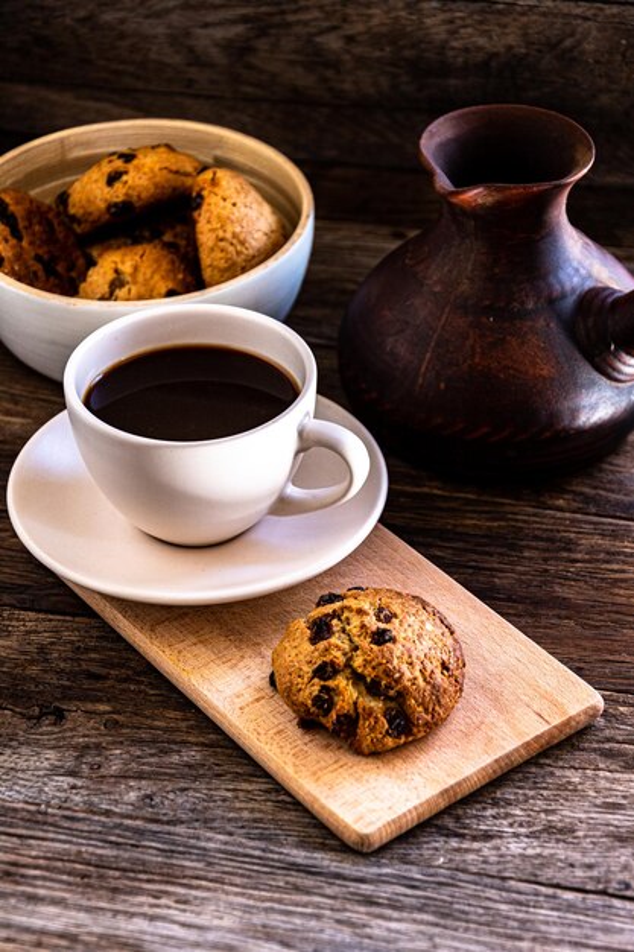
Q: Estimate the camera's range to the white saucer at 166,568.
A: 0.760 meters
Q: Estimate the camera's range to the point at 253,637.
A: 0.748 meters
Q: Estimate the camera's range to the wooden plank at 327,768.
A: 0.695 meters
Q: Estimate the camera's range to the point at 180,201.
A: 0.890 meters
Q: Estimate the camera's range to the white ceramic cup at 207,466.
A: 0.732 meters
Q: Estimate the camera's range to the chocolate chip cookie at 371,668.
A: 0.700 meters
